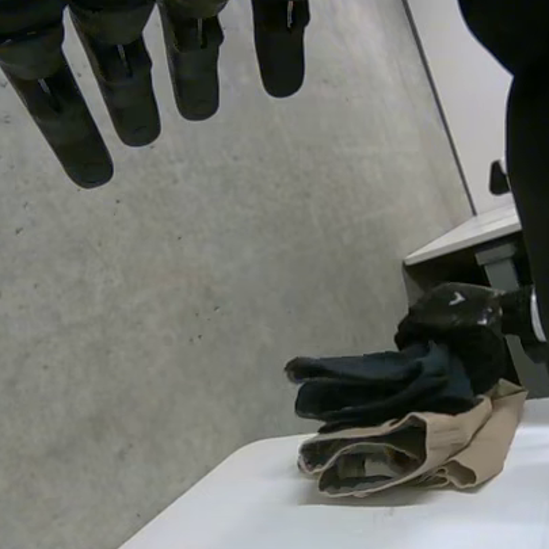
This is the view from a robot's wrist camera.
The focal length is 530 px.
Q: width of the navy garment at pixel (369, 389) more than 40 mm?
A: yes
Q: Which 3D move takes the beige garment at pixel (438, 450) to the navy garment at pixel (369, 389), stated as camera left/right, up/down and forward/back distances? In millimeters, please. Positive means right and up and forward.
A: (-56, 46, 79)
